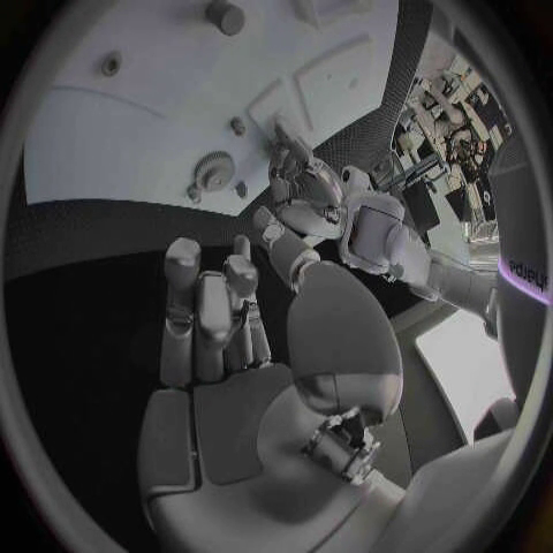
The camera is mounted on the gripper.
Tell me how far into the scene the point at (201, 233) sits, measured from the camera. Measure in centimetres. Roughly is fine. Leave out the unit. 35
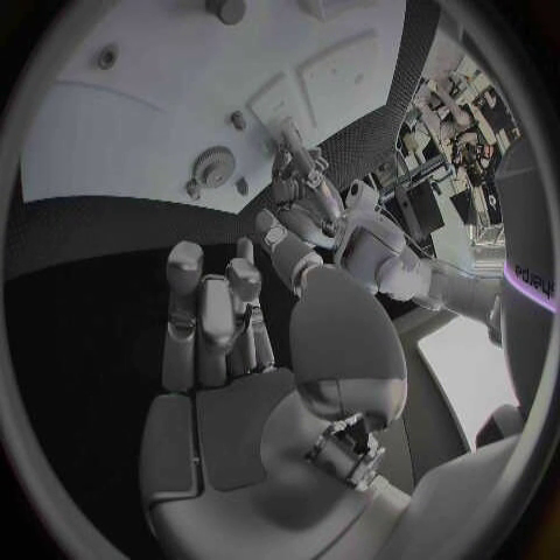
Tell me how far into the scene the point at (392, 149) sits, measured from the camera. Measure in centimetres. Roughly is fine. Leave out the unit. 39
